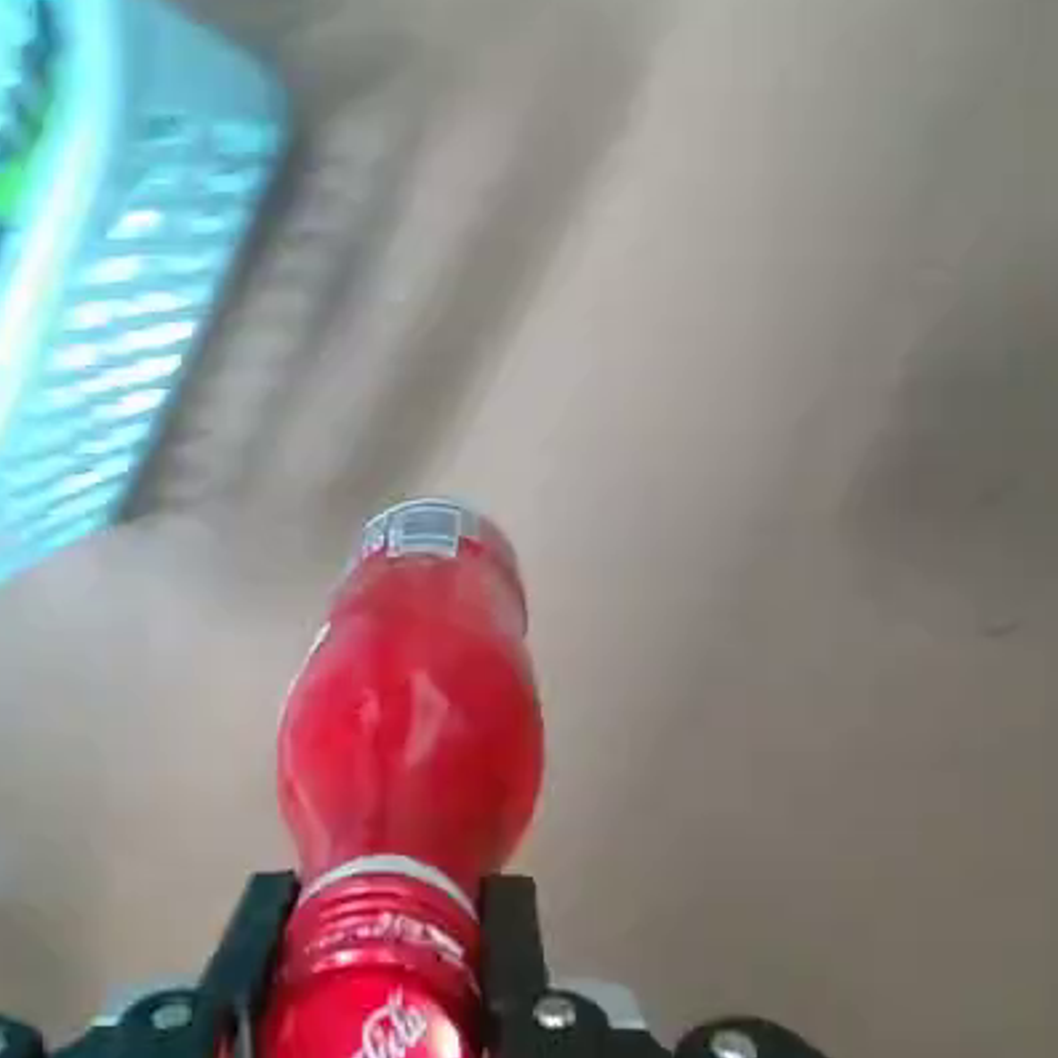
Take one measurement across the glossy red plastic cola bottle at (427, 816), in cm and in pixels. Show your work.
True size ≈ 4.1 cm
Opposite edges: (283, 809), (525, 821)
Size in pixels = √((525 − 283)² + (821 − 809)²) = 242 px
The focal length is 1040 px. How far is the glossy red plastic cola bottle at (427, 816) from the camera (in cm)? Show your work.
Depth = focal length × true size ÷ size in pixels = 1040 × 4.1 ÷ 242 = 17.6 cm
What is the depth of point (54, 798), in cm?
62.5
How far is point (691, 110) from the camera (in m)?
0.415
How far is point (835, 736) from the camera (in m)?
0.467
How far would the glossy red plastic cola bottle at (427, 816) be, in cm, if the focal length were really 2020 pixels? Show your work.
Depth = focal length × true size ÷ size in pixels = 2020 × 4.1 ÷ 242 = 34.2 cm
